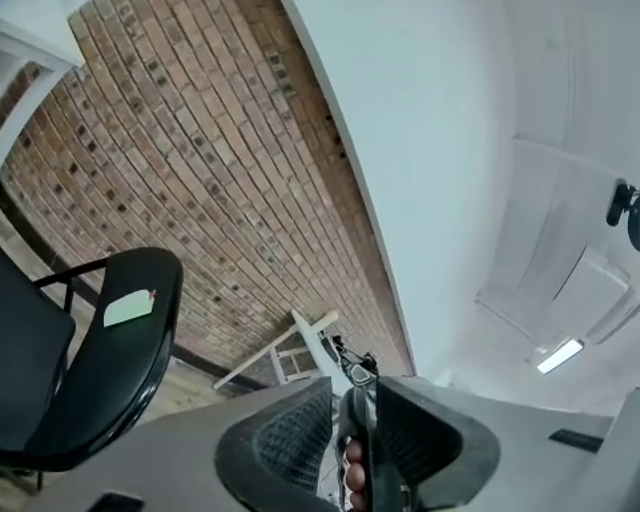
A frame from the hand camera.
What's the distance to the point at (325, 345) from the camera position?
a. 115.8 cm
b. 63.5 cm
a
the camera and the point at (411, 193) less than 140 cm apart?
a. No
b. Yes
b
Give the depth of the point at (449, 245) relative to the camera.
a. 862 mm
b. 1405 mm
b
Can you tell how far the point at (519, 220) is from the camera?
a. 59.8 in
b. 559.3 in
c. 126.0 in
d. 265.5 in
a
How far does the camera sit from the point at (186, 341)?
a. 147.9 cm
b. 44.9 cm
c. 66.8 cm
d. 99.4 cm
d
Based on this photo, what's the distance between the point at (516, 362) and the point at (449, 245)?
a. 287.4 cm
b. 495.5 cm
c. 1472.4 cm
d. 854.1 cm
a
